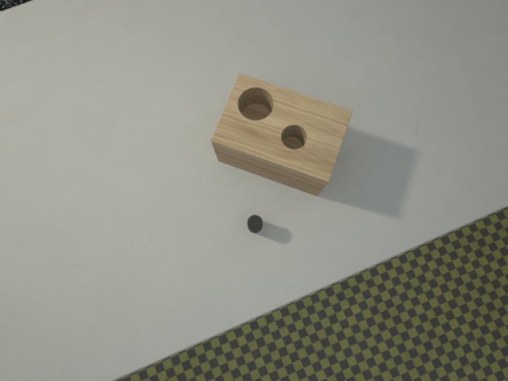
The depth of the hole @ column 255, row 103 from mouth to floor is 0.040 m.
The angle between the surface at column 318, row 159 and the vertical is 90 degrees.
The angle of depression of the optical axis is 77 degrees.
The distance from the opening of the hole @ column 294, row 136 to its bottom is 0.035 m.
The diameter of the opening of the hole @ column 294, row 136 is 0.028 m.
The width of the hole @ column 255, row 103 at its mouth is 0.040 m.
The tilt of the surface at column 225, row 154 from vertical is 0 degrees.
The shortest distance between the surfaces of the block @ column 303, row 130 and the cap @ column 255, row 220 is 0.053 m.
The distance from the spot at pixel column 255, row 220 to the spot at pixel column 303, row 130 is 0.115 m.
